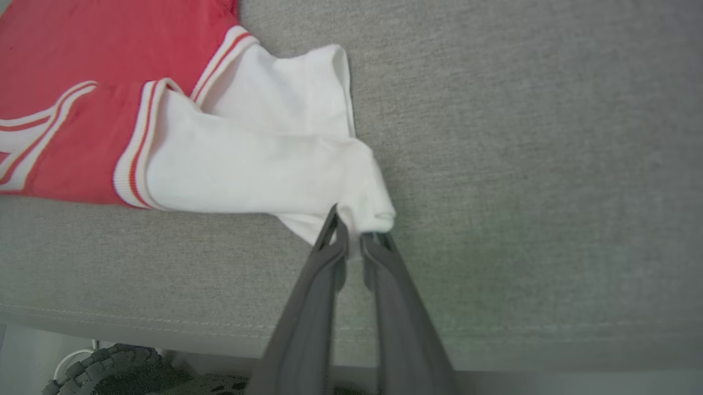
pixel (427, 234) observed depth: 5.0 in
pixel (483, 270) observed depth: 4.7 in
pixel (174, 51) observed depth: 6.1 in
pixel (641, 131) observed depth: 3.9 in
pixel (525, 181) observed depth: 4.5 in
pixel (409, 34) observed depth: 4.9 in
